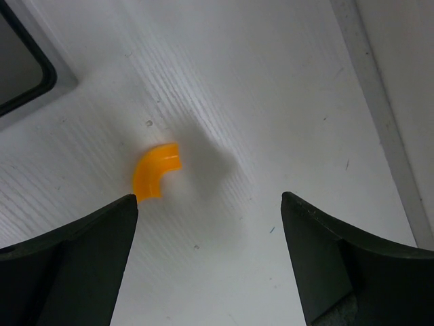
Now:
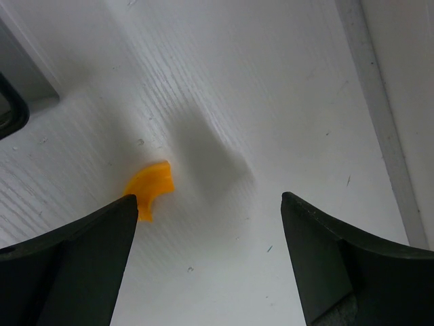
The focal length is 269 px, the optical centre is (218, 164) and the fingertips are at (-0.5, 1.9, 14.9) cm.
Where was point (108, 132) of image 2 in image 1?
[120, 113]
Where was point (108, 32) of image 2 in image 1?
[121, 22]
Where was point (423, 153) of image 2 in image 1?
[421, 139]
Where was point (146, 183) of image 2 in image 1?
[155, 162]
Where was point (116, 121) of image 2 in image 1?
[128, 103]
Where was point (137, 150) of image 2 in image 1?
[147, 131]
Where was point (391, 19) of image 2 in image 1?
[383, 11]
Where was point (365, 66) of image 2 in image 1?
[360, 56]
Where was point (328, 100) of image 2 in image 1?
[324, 86]
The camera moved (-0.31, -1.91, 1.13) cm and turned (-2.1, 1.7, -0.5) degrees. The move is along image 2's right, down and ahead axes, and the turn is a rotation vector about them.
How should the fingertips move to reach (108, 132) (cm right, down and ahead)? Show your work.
Match in image 1: (120, 113)
Lens distortion: small
With the camera's turn undone = (120, 113) rotated by (2.1, -1.7, 0.5) degrees = (111, 101)
Parallax in y = 101 - 132 = -31 px
Pixels from centre = 101 - 164 = -63 px
Depth = (focal length * move down - pixels from centre * move ahead) / parallax = (269 * (-1.91) - (-63) * 1.13) / (-31) = (-513.79 - (-71.19)) / (-31) = -442.6 / (-31) = 14.3 cm
Right of the camera = (x - centre x) * depth / focal length = (108 - 218) * 14.3 / 269 = -5.8 cm
Down from the camera = (y - centre y) * depth / focal length = (132 - 164) * 14.3 / 269 = -1.7 cm
From the fingertips = (right, down, depth) - fingertips = (-5.8, -1.7, 14.3) - (-0.5, 1.9, 14.9) = (-5.3, -3.6, -0.6) cm
Between the fingers? no
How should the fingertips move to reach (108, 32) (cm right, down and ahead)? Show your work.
Match in image 1: (121, 22)
Lens distortion: small
With the camera's turn undone = (121, 22) rotated by (2.1, -1.7, 0.5) degrees = (111, 7)
Parallax in y = 7 - 32 = -25 px
Pixels from centre = 7 - 164 = -157 px
Depth = (focal length * move down - pixels from centre * move ahead) / parallax = (269 * (-1.91) - (-157) * 1.13) / (-25) = (-513.79 - (-177.41)) / (-25) = -336.38 / (-25) = 13.5 cm
Right of the camera = (x - centre x) * depth / focal length = (108 - 218) * 13.5 / 269 = -5.5 cm
Down from the camera = (y - centre y) * depth / focal length = (32 - 164) * 13.5 / 269 = -6.6 cm
From the fingertips = (right, down, depth) - fingertips = (-5.5, -6.6, 13.5) - (-0.5, 1.9, 14.9) = (-5.0, -8.5, -1.4) cm
Between the fingers? no
